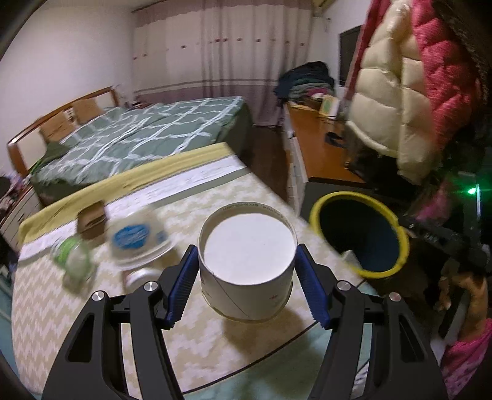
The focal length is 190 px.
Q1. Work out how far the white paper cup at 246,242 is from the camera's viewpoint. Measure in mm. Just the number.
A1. 101

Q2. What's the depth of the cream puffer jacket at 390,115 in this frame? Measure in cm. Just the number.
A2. 32.2

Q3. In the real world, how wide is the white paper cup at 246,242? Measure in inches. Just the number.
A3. 1.9

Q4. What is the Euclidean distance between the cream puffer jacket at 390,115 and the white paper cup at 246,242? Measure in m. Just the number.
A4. 0.481

